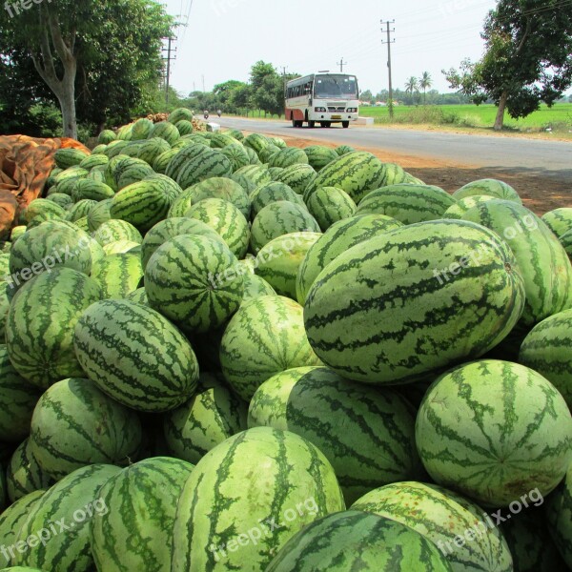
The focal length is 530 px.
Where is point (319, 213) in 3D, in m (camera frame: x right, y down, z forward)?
(0.23, -0.50, 3.64)

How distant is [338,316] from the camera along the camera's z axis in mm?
1738

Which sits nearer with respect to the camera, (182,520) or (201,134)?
(182,520)

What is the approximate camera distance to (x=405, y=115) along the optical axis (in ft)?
133

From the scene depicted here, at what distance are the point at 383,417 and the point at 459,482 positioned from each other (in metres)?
0.33

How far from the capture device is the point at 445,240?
166cm

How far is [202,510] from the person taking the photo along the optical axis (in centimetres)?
141

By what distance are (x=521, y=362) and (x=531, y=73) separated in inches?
1247

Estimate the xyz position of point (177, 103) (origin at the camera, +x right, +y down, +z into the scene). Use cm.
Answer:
(-1041, -1756, 5144)

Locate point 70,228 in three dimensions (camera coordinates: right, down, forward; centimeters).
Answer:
(-131, -35, 325)

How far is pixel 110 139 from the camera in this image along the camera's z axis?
996 cm

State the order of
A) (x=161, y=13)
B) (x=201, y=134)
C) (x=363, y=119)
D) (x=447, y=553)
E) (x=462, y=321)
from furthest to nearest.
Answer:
(x=363, y=119)
(x=161, y=13)
(x=201, y=134)
(x=462, y=321)
(x=447, y=553)

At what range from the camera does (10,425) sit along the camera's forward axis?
2.47 m

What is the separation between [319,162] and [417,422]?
13.9ft

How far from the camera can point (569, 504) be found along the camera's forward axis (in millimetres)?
1499

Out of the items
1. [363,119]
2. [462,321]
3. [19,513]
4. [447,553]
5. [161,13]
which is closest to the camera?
[447,553]

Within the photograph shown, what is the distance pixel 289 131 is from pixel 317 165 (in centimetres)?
2465

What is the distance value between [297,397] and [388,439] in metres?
0.34

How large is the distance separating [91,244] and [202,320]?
1.40m

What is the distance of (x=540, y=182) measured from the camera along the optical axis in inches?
432

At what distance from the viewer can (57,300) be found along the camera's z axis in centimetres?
246

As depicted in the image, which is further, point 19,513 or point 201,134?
point 201,134

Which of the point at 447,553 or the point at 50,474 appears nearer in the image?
the point at 447,553
